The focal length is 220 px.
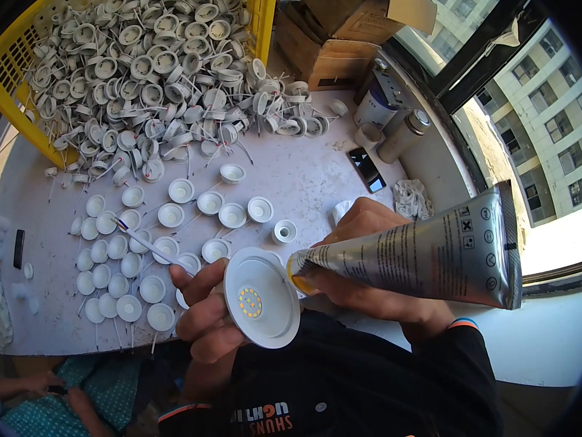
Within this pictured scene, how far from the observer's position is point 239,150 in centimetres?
64.8

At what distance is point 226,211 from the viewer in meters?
0.560

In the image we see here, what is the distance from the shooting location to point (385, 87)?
59.1cm

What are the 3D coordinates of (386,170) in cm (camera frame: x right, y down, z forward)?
(35.0, -17.3, 74.9)

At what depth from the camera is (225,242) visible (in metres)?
0.566

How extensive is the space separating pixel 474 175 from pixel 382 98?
39.3 cm

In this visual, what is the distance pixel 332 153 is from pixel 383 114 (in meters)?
0.242

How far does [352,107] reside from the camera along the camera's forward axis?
31.76 inches

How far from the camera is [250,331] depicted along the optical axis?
0.113m

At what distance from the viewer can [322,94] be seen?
2.692 feet

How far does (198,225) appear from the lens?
0.565 metres

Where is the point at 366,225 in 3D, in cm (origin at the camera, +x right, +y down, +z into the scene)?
(4.3, 0.4, 12.3)

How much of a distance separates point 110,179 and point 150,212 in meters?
0.211

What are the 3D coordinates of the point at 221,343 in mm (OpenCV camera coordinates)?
(-39, 72, 109)

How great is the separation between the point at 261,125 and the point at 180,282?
2.022 ft

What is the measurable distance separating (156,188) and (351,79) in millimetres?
849

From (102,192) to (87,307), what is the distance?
0.369 m

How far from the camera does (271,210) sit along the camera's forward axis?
602mm
